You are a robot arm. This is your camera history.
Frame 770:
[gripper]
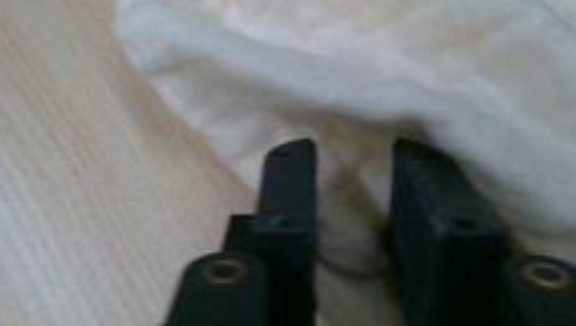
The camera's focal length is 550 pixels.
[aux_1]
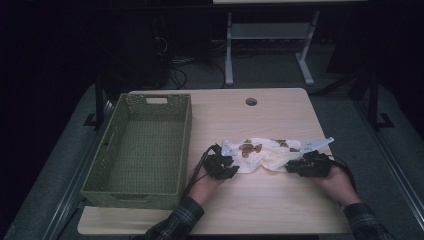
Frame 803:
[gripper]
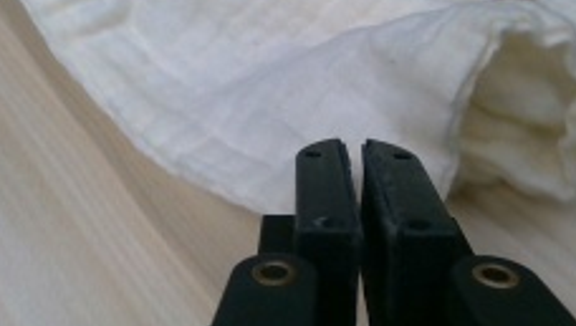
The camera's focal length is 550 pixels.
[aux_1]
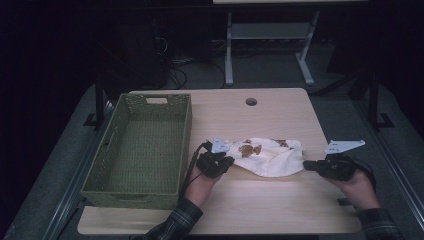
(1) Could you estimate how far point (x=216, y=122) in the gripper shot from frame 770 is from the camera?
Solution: 10.2 centimeters, roughly.
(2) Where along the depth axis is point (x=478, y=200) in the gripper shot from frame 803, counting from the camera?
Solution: It's about 15.6 centimeters away.
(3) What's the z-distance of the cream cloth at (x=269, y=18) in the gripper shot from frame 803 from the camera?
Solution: The depth is 16.6 centimeters.
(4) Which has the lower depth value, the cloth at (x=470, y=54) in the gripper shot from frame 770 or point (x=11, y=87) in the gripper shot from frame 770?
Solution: Closer: the cloth at (x=470, y=54) in the gripper shot from frame 770
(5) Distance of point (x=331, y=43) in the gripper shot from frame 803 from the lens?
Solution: 14.7 centimeters.
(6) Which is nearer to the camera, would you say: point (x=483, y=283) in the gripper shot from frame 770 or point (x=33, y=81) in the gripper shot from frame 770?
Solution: Looks like point (x=483, y=283) in the gripper shot from frame 770.
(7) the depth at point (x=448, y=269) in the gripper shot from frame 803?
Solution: Estimated at 7.1 centimeters.
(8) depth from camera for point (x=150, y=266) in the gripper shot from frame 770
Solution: Roughly 11.6 centimeters from the viewpoint.
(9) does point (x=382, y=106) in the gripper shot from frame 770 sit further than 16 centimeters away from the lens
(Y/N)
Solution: N
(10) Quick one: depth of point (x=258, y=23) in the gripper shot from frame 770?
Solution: I'd estimate 10.7 centimeters.
